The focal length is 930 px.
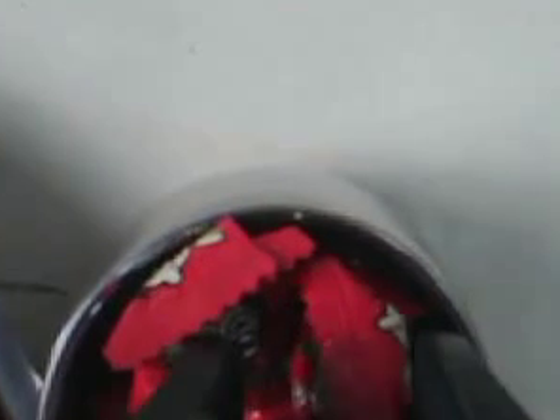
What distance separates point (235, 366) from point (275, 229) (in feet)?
0.097

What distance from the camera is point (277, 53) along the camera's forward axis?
211mm

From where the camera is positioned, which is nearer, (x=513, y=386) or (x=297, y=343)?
(x=297, y=343)

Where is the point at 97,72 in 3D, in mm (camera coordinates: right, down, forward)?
(-41, -31, 211)

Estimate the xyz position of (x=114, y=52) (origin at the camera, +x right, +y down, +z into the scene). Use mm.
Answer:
(-37, -36, 210)

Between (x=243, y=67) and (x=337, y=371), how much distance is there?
0.330 feet

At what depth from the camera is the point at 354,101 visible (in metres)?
0.212

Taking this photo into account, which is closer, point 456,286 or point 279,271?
point 279,271

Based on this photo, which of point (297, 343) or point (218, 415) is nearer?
point (218, 415)

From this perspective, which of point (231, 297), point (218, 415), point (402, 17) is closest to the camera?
point (218, 415)

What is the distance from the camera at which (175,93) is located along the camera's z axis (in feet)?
0.692

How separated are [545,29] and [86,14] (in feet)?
0.343

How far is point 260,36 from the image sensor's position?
0.689 feet

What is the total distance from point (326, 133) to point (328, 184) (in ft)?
0.039

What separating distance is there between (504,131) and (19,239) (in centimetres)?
11.2

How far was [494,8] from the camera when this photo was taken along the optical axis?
0.210m

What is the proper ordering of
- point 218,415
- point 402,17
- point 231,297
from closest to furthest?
point 218,415, point 231,297, point 402,17

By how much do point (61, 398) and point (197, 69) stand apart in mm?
94

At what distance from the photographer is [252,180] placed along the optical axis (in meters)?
0.208

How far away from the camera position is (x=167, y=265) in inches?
5.15

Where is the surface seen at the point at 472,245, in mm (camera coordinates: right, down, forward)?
(45, 8, 215)

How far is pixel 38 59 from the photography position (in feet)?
0.689

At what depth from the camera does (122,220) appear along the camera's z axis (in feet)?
0.700
